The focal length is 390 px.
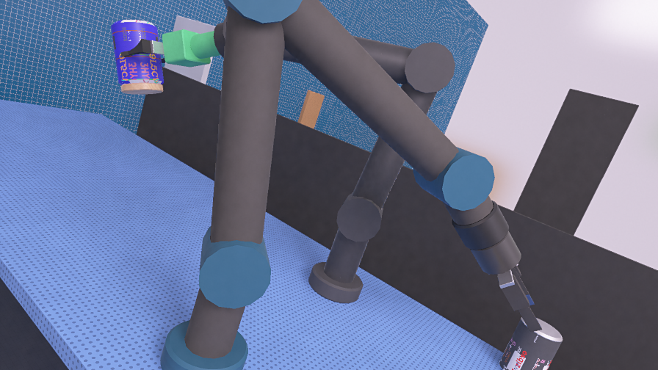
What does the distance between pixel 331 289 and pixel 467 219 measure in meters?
0.331

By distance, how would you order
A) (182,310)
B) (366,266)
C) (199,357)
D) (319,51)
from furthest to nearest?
1. (366,266)
2. (182,310)
3. (199,357)
4. (319,51)

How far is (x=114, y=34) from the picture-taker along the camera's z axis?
0.797 meters

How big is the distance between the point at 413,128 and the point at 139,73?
603 millimetres

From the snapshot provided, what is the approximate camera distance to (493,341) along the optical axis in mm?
1004

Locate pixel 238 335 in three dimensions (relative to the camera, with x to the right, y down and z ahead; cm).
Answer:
(-12.4, 20.7, 54.0)

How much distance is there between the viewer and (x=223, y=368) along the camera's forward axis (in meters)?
0.475

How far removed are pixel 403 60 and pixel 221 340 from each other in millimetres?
538

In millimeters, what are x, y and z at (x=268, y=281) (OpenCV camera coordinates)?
(-70, 112, 457)

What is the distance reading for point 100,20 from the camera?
80.96 inches

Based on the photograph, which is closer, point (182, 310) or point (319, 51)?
point (319, 51)

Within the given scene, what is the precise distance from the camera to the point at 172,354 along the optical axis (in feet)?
1.545

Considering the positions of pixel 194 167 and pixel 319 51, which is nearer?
pixel 319 51

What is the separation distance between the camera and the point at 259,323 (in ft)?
2.108

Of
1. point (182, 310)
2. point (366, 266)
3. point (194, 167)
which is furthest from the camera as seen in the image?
point (194, 167)

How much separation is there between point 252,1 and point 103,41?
2153 millimetres

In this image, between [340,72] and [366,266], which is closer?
[340,72]

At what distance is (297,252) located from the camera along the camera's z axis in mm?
965

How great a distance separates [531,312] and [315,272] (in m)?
0.398

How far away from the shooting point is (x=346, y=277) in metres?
0.806

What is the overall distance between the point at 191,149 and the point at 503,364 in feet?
4.414

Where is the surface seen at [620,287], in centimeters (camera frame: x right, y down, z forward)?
(63.9, 22.5, 86.4)

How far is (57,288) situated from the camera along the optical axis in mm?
562
